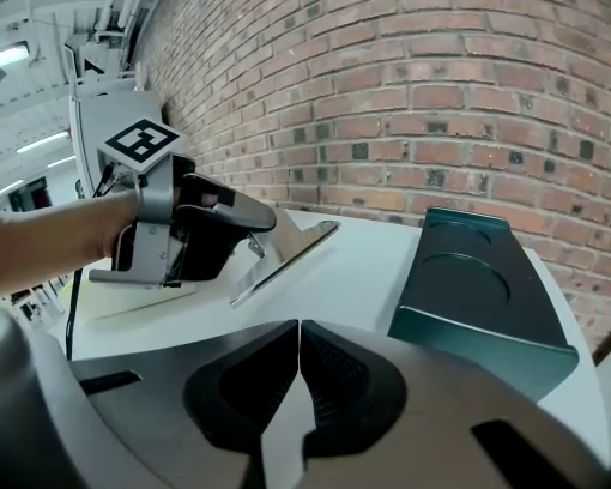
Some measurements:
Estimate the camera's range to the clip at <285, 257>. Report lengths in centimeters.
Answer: Approx. 19.9 cm.
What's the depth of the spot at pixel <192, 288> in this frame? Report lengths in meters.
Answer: Approx. 0.251 m.
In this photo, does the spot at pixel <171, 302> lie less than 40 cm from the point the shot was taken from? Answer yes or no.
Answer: Yes.
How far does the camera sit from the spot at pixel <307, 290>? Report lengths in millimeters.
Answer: Approx. 248 mm.
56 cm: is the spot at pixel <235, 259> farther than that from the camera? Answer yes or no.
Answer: No.
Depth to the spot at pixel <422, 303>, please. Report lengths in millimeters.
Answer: Approx. 107 mm.
